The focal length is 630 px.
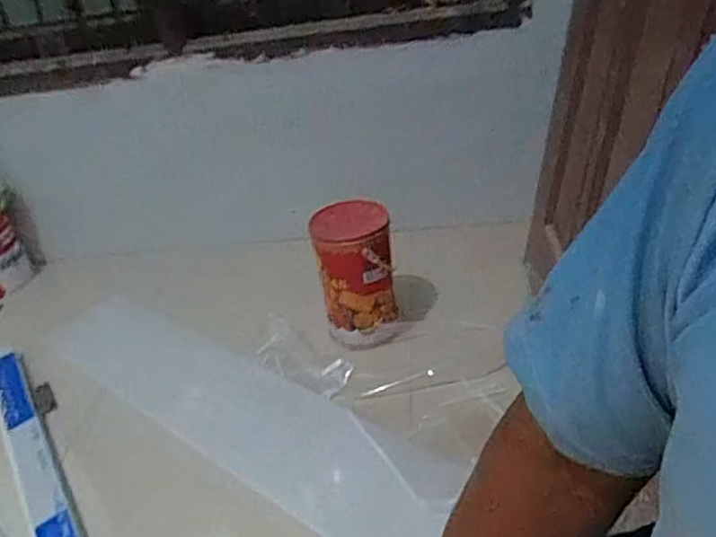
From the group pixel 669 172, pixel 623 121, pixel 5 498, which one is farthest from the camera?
pixel 5 498

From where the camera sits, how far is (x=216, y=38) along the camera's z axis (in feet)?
4.053

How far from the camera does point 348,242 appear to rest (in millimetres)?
1086

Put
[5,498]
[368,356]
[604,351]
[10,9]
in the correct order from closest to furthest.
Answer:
[604,351] → [5,498] → [368,356] → [10,9]

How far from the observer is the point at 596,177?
95.4 cm

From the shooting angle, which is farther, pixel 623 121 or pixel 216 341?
pixel 216 341

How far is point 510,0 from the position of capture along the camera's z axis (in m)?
1.254

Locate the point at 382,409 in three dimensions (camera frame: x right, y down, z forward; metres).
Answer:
(0.042, 0.241, 1.077)

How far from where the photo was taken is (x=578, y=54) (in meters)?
1.008

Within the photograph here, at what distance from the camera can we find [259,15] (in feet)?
4.335

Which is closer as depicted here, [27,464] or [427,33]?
[27,464]

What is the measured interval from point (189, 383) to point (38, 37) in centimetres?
88.3

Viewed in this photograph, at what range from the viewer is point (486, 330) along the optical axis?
1.233m

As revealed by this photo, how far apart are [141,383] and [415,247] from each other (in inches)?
26.01

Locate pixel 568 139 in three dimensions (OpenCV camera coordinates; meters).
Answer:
(0.343, -0.211, 1.026)

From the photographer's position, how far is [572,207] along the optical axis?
1.072 metres

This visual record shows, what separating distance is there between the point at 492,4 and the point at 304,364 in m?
0.792

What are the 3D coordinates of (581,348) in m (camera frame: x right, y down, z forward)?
(0.119, 0.043, 0.335)

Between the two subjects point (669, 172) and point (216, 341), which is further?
point (216, 341)

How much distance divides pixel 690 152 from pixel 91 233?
5.410 feet

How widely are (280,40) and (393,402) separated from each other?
81.5cm

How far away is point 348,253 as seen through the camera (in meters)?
1.096

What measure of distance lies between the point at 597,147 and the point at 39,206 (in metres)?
1.282
